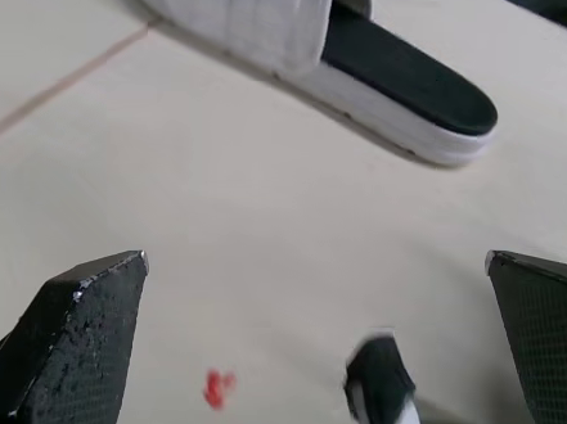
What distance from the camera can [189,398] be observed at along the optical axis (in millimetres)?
162

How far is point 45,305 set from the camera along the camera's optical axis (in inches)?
2.73

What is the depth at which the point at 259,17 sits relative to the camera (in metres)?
0.280

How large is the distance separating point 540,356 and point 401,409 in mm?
24

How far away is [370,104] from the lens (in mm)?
290

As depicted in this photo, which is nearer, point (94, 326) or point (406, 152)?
point (94, 326)

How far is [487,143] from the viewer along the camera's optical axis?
0.306 m

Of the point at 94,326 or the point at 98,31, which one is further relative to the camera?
the point at 98,31

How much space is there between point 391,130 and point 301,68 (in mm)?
62

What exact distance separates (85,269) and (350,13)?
303mm

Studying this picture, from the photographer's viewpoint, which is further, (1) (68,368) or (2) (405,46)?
(2) (405,46)

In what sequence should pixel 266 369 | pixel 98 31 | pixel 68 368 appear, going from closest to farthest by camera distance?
pixel 68 368 → pixel 266 369 → pixel 98 31

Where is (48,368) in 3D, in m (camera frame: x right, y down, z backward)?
(-0.029, 0.019, -0.061)

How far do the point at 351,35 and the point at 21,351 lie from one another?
11.85 inches

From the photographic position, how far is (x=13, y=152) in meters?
0.211

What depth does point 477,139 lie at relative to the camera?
296mm

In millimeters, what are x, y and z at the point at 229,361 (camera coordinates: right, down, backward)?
(-19, 53, -176)

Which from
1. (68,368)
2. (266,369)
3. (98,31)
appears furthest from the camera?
(98,31)

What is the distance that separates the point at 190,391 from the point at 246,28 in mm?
201

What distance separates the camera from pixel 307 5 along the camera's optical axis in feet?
0.905

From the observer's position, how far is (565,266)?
0.284ft

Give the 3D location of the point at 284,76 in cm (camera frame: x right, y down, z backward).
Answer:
(0.1, -7.9, -29.5)

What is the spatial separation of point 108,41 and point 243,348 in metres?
0.200
